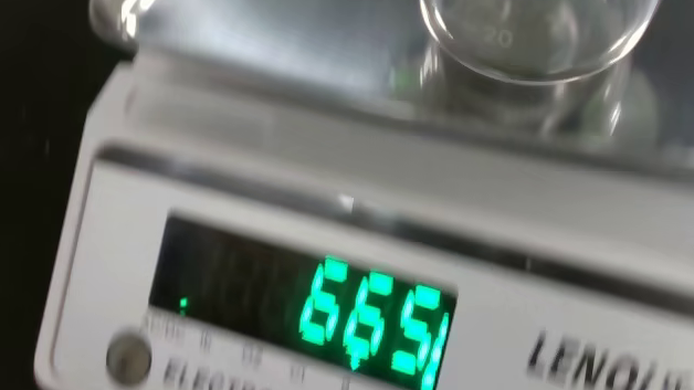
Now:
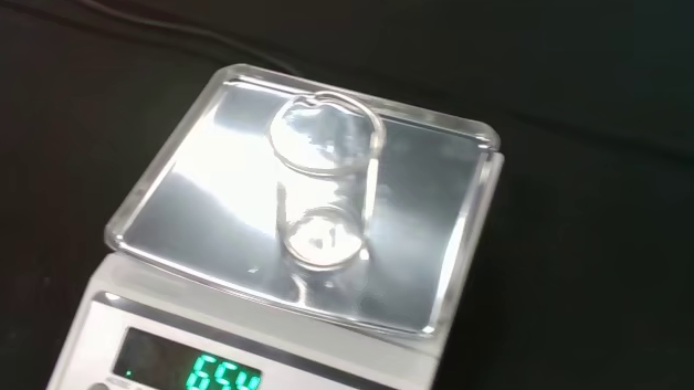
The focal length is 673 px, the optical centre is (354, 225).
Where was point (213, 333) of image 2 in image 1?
[338, 213]
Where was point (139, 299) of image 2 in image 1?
[184, 154]
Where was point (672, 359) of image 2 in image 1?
out of view
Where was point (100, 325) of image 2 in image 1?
[112, 214]
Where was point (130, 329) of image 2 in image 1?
[176, 216]
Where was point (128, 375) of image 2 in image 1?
[184, 307]
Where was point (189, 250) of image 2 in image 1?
[268, 44]
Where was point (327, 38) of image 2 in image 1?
out of view
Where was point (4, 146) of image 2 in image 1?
out of view
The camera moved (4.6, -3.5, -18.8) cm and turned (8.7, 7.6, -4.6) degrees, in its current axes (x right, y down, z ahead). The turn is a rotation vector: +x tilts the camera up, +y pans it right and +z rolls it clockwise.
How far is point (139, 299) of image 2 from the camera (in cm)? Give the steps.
Match in image 1: (184, 154)
Lens distortion: small
With the camera's turn undone = (184, 154) rotated by (-8.7, -7.6, 4.6) degrees = (89, 238)
Shift in y = 238 - 299 = -61 px
Pixels from centre = 238 - 225 = 13 px
Depth = (focal length × move down - pixels from centre × move ahead) / shift = (673 × (-3.5) - 13 × (-18.8)) / (-61) = (-2355.5 - (-244.4)) / (-61) = -2111.1 / (-61) = 34.6 cm
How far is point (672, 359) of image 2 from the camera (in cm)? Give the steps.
Match in image 1: out of view, so can't triangulate
Depth by eye ≈ 40.4 cm
